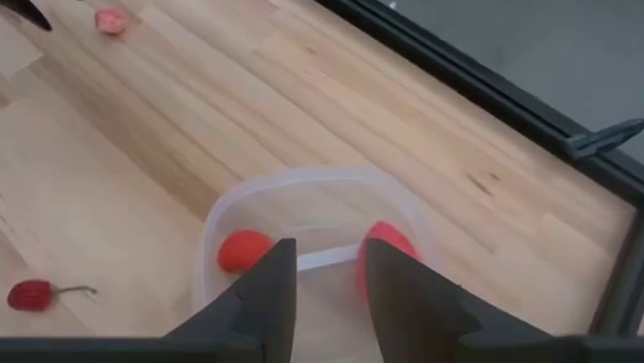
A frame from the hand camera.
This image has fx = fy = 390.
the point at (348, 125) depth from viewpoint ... 38.7 cm
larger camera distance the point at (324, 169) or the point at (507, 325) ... the point at (324, 169)
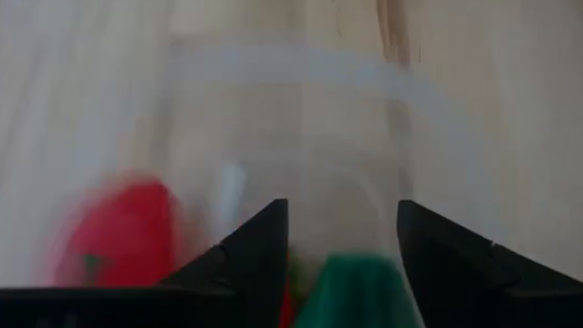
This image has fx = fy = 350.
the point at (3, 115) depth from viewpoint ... 27.3 cm
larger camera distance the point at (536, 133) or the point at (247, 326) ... the point at (536, 133)
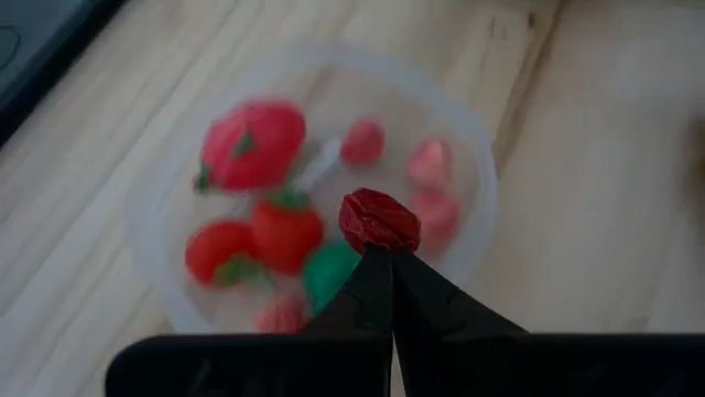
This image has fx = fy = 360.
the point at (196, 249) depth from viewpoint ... 18.1 cm
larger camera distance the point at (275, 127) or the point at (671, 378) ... the point at (275, 127)
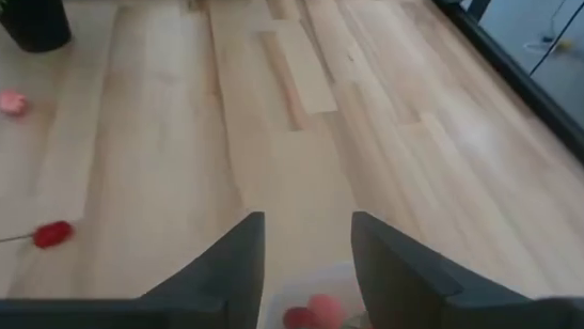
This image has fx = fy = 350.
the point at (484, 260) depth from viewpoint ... 31.6 cm
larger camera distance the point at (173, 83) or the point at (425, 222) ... the point at (173, 83)
